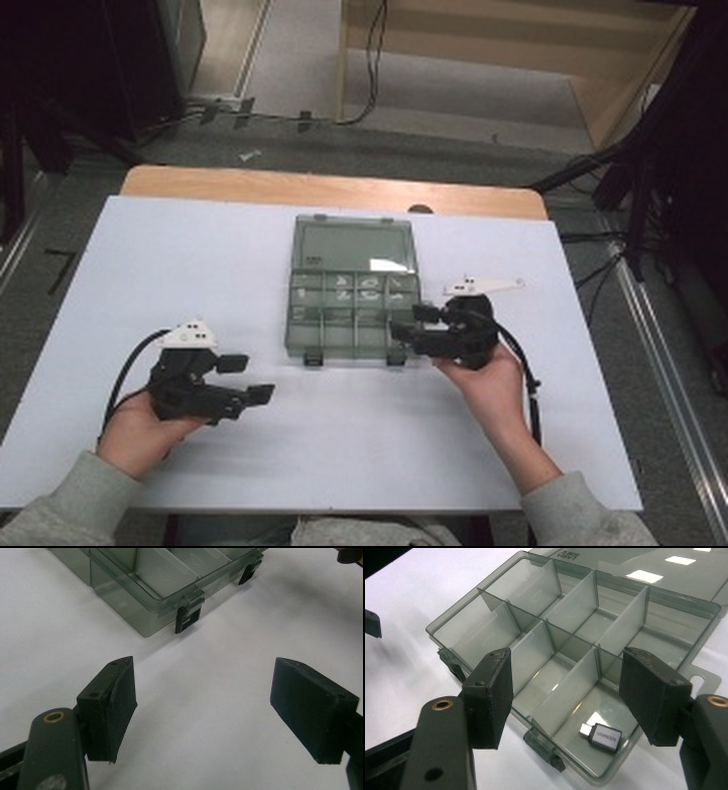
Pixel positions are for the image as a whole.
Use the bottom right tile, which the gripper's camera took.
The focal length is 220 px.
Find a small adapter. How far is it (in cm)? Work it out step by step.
Pixel: (601, 735)
Edges: (581, 729), (618, 742)
Apparent size = sqrt((618 - 581)^2 + (742 - 729)^2) = 39 px
Physical size ≈ 2.6 cm
Depth = focal length * physical size / apparent size = 220 * 2.6 / 39 = 14.7 cm
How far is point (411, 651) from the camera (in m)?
0.258
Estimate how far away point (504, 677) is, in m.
0.090
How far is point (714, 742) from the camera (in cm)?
5.6
